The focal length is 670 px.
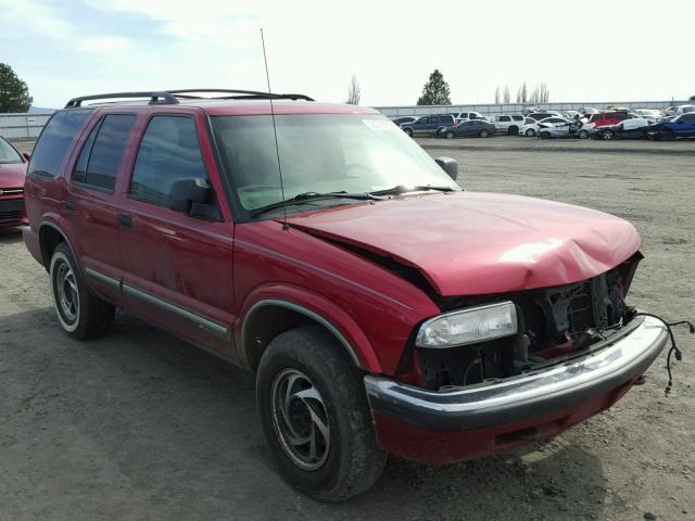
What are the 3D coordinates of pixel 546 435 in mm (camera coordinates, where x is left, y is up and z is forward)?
(-875, -770, 2965)

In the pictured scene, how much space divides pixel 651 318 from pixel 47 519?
3170 millimetres

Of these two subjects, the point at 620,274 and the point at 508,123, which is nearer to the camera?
the point at 620,274

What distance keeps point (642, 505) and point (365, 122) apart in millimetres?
2849

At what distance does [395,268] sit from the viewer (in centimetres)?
296

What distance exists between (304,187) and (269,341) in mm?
905

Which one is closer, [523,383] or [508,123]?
[523,383]

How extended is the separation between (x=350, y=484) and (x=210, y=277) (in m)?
1.43

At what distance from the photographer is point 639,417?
4031 millimetres

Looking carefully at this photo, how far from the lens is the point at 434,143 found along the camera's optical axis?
40156mm

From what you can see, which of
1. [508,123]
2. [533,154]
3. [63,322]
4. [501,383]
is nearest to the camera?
[501,383]

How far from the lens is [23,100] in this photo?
72750 mm

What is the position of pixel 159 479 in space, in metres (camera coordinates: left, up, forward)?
(0.96, -1.12, 3.45)

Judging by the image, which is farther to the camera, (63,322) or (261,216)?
(63,322)

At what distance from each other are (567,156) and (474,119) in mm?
21925

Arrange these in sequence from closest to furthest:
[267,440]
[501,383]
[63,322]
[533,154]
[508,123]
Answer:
[501,383] → [267,440] → [63,322] → [533,154] → [508,123]

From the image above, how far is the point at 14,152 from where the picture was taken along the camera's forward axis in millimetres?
11258

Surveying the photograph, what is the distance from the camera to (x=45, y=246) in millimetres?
5953

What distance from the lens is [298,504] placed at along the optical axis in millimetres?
3230

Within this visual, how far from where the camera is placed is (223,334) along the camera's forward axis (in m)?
3.78

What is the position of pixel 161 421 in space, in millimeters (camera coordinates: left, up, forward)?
(1131, -979, 4098)

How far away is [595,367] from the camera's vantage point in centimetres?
300

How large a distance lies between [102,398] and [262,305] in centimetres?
173
